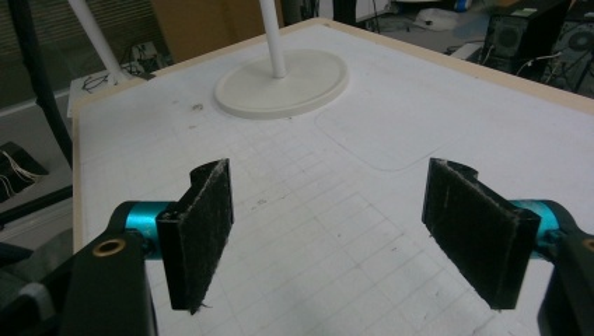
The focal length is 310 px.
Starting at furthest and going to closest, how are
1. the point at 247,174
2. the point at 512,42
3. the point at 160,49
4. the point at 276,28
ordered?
the point at 160,49 > the point at 512,42 > the point at 276,28 > the point at 247,174

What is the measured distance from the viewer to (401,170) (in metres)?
0.301

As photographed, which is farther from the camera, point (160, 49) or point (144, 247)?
point (160, 49)

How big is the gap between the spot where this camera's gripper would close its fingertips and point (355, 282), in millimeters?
137

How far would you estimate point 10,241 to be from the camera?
1217mm

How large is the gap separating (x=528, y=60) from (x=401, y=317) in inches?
64.36

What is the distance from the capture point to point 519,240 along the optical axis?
6.4 cm

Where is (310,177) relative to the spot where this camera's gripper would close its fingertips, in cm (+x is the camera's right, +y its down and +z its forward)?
(0.4, 0.4, 19.8)

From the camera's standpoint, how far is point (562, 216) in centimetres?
7.1

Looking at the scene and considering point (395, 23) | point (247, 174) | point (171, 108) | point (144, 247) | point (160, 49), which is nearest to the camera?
point (144, 247)

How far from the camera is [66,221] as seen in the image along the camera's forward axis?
125.8 cm

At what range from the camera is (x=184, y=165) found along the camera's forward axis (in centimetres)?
35.6

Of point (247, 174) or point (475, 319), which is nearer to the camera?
point (475, 319)

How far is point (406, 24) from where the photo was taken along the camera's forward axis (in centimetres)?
244.1

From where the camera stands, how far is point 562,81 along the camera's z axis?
136.3cm

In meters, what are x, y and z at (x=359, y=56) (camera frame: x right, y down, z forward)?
(0.106, -0.189, 0.519)

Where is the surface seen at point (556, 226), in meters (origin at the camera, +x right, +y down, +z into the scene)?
(0.059, 0.013, 0.069)

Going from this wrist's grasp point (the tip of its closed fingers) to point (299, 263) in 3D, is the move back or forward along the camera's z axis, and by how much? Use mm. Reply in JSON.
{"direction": "forward", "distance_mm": 127}

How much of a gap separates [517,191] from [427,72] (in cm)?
24.2

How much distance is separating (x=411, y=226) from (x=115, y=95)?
544mm

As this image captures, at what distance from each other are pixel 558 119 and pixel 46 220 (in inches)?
65.72

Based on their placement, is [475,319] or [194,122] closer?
[475,319]

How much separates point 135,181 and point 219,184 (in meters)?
0.302

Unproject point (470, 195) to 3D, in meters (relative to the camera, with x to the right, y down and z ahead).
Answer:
(0.045, 0.007, 0.079)

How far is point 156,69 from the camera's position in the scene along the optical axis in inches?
80.64

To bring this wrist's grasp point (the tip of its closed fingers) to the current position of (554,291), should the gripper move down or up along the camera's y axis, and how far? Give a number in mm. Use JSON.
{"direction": "down", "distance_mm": 19}

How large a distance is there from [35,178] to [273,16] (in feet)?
5.648
